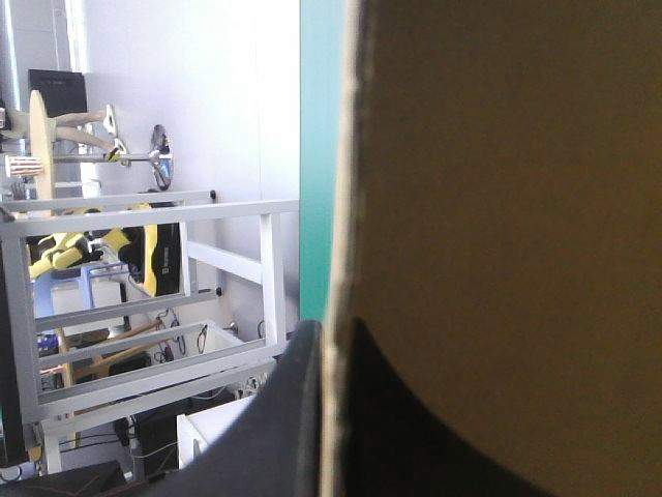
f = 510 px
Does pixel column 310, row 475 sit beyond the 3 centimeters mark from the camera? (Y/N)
Y.

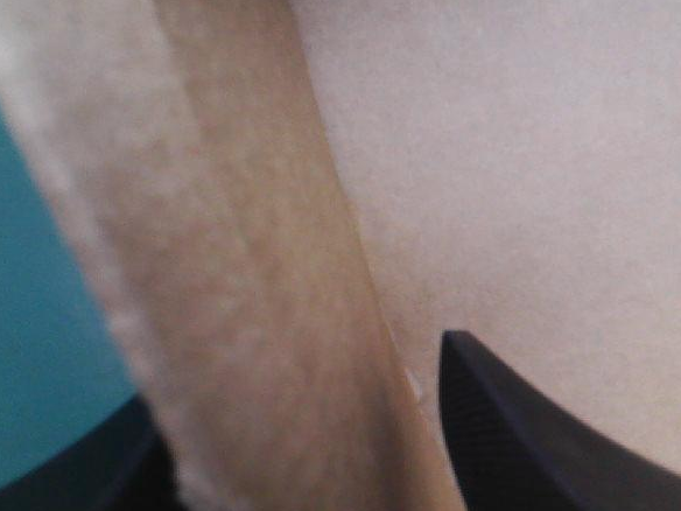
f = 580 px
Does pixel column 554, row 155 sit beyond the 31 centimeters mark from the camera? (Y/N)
N.

